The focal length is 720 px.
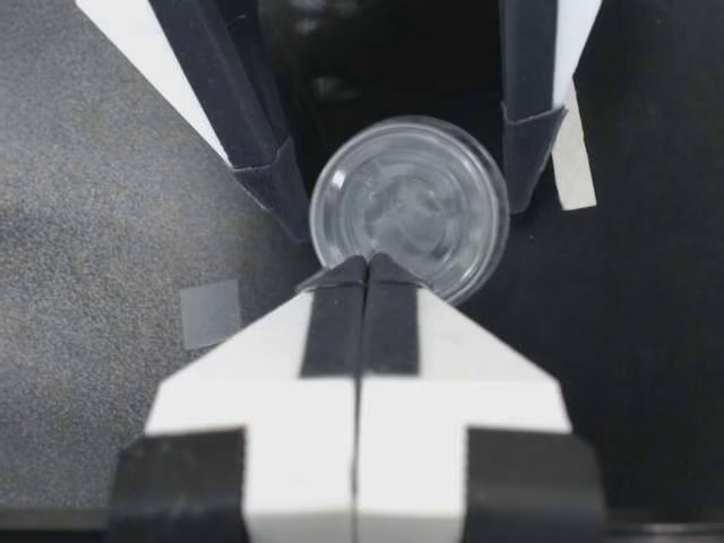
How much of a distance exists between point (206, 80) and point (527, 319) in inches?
3.81

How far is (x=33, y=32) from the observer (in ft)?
0.778

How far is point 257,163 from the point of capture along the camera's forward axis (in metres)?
0.157

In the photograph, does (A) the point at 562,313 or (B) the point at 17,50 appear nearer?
(A) the point at 562,313

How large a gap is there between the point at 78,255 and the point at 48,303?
18 millimetres

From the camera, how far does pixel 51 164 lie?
227mm

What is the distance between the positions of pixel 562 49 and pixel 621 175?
63 mm

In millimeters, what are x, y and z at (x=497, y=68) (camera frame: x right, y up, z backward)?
(37, 58, -195)

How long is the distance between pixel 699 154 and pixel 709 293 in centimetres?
3.5

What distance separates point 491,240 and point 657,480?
0.074 meters

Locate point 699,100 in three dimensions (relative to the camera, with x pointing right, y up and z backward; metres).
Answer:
(0.086, 0.046, -0.181)

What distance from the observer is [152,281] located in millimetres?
211

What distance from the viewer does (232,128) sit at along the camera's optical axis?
0.149 metres

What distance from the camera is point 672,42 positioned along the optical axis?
18.5 centimetres

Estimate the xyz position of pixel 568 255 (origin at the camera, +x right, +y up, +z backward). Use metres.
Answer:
(0.053, 0.007, -0.183)

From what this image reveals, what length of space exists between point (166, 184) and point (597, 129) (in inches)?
4.83

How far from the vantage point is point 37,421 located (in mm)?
213

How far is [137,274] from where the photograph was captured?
212 millimetres

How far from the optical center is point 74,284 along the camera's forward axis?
0.714 feet

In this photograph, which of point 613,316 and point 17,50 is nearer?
point 613,316

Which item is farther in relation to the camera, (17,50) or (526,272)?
(17,50)
